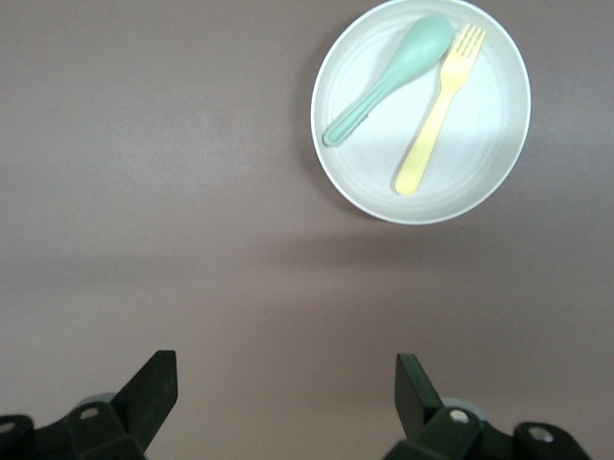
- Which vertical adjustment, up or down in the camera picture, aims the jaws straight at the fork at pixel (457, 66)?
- up
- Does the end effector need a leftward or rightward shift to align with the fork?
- right
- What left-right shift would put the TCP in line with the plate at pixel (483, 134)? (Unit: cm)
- 17.9 cm to the right
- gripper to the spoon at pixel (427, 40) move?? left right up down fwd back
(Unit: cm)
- 11.3 cm to the right, 21.7 cm up and 18.0 cm forward
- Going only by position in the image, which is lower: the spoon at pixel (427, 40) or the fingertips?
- the fingertips
